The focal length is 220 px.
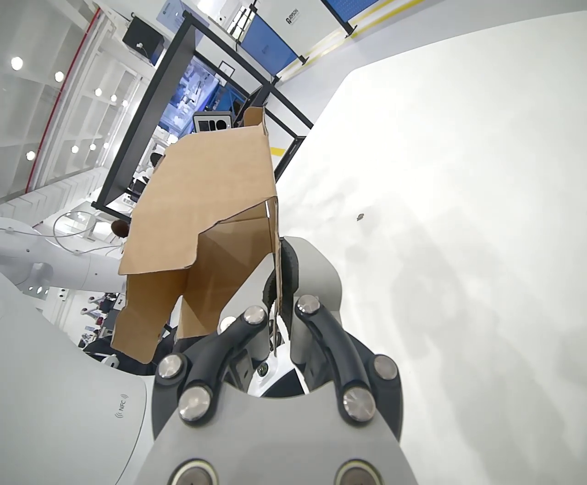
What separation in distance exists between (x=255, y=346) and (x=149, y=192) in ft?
0.365

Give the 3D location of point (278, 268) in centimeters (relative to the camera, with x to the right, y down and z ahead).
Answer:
(-0.5, 1.4, 10.6)

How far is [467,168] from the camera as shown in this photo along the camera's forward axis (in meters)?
0.253

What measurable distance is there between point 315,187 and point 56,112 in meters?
5.747

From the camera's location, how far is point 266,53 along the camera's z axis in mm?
3616

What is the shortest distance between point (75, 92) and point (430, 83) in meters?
5.761

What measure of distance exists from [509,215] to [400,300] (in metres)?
0.137

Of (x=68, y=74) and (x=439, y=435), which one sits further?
(x=68, y=74)

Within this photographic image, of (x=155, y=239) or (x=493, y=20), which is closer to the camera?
(x=155, y=239)

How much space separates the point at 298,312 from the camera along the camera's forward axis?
80 millimetres

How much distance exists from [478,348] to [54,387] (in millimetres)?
505

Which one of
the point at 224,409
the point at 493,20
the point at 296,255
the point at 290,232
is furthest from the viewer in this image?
the point at 493,20

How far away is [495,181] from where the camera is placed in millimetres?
222

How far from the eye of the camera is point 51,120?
3.689 metres

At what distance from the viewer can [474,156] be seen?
0.252m

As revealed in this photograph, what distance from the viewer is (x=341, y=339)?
0.070 meters

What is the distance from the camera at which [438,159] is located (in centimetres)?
29.0

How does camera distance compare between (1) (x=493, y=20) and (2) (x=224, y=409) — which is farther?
(1) (x=493, y=20)

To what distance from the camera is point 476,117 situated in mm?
268

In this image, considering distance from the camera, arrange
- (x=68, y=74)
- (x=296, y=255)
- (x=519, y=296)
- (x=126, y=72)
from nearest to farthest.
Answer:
(x=296, y=255) → (x=519, y=296) → (x=68, y=74) → (x=126, y=72)

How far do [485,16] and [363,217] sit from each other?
5.395 feet

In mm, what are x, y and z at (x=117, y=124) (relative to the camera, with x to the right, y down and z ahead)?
(-3535, -2388, 4442)

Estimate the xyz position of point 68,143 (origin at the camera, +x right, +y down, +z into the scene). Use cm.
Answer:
(-427.8, -189.6, 408.8)
